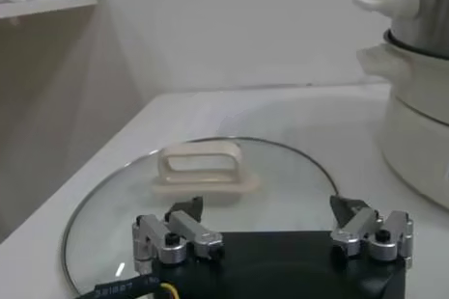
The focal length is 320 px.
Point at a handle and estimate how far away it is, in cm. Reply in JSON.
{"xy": [395, 1], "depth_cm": 28.0}
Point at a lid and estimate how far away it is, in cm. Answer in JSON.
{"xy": [283, 203], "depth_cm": 33.4}
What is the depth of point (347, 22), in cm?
60.7
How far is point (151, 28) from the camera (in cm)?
65.8
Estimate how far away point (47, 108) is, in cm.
77.1
